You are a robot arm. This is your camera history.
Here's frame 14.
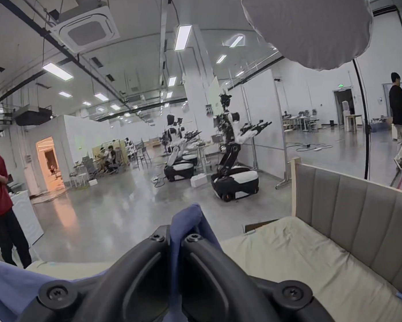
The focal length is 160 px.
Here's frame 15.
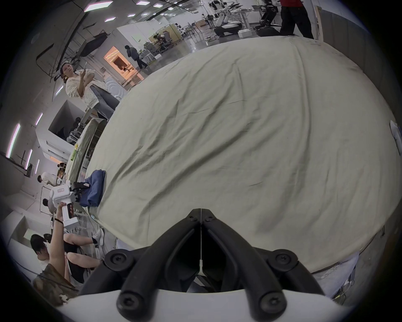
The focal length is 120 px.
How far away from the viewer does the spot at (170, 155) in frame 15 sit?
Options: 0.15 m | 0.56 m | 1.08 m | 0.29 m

0.29 m

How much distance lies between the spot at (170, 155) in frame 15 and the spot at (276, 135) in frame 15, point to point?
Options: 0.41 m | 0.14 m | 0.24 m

0.24 m

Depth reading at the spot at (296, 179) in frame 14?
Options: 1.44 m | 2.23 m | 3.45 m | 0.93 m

0.93 m

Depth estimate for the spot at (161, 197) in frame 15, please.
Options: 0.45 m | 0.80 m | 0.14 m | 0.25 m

0.25 m

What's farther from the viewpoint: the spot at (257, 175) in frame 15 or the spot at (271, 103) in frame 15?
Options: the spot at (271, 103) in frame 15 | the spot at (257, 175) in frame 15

the spot at (271, 103) in frame 15

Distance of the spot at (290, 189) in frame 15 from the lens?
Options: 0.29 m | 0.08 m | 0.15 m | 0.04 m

0.15 m

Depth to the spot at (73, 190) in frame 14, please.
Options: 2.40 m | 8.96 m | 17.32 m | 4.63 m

4.63 m

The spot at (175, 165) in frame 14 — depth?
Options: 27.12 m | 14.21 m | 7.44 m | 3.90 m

3.90 m

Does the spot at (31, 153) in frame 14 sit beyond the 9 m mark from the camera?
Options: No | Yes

No

